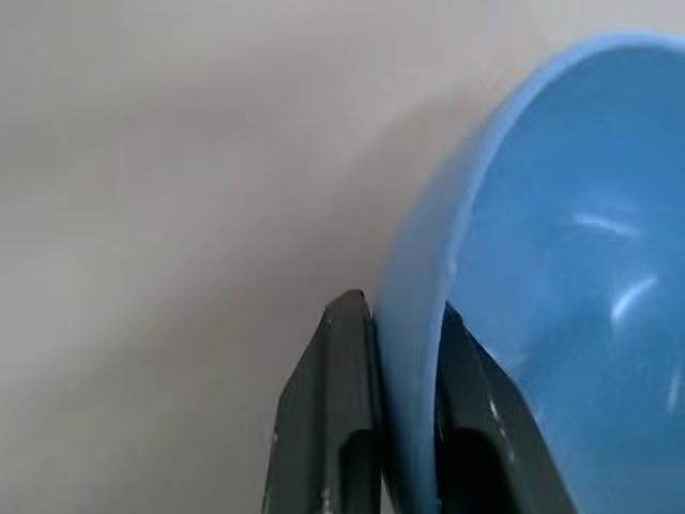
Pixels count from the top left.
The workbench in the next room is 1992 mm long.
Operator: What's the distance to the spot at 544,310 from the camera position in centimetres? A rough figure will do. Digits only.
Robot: 13
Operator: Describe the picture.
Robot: Two black gripper fingers are on either side of the rim of a shiny blue bowl, above a blurry pale surface.
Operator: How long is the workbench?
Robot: 1992 mm.
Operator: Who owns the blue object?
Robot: Can't tell from the photo.
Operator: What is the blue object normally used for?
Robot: Holding food.
